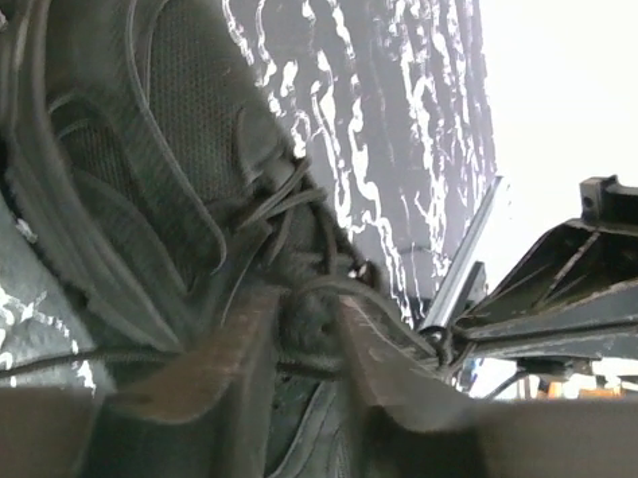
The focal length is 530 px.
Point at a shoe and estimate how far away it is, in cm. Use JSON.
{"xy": [167, 197], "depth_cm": 16.1}
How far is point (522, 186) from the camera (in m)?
0.838
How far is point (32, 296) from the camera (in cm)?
18.8
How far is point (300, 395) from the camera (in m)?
0.185
